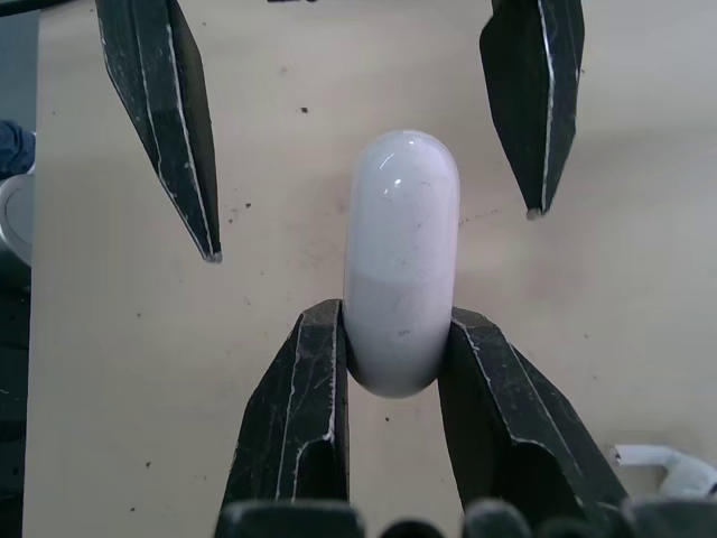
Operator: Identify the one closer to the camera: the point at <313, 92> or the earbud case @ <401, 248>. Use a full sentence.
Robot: Depth-wise, of the point at <313, 92> and the earbud case @ <401, 248>, the nearer is the earbud case @ <401, 248>.
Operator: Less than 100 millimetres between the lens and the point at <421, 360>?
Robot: Yes.
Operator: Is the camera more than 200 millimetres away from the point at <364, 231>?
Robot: No.
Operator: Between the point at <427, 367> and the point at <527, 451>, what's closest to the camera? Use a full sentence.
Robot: Between the point at <427, 367> and the point at <527, 451>, the one closer to the camera is the point at <527, 451>.
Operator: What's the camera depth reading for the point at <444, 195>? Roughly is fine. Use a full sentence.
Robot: Judging by eye, the point at <444, 195> is 78 millimetres from the camera.
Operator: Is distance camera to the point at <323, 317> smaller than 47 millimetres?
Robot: No.
